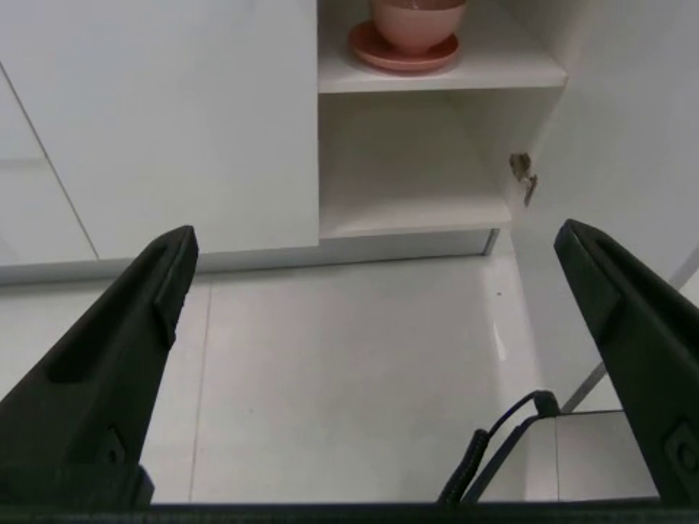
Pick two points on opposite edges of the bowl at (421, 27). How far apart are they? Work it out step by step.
True size ≈ 11.5 cm
Edges: (376, 27), (456, 27)
Size in the image = 456 - 376 = 80 px
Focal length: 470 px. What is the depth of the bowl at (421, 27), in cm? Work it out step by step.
Depth = focal length × true size / size in the image = 470 × 11.5 / 80 = 67.6 cm
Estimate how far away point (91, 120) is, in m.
0.617
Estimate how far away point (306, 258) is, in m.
0.919
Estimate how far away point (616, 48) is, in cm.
59.6
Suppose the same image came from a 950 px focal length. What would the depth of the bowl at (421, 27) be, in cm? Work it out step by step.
Depth = focal length × true size / size in the image = 950 × 11.5 / 80 = 136.6 cm
